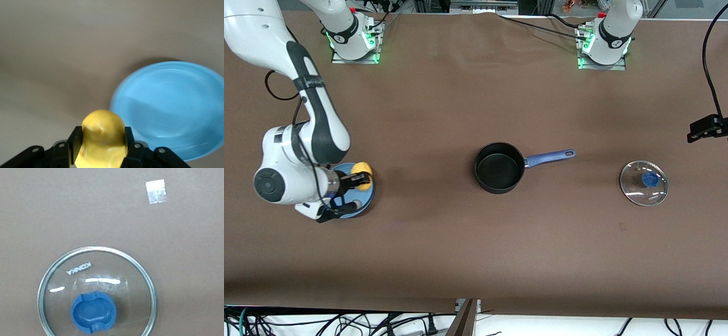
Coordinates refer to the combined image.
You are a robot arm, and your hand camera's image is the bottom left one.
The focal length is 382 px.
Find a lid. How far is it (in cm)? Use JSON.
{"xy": [95, 305], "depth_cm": 50.7}
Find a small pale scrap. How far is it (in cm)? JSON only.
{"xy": [157, 192], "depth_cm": 52.7}
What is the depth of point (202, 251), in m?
0.54
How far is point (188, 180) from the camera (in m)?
0.52
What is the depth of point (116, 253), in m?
0.54
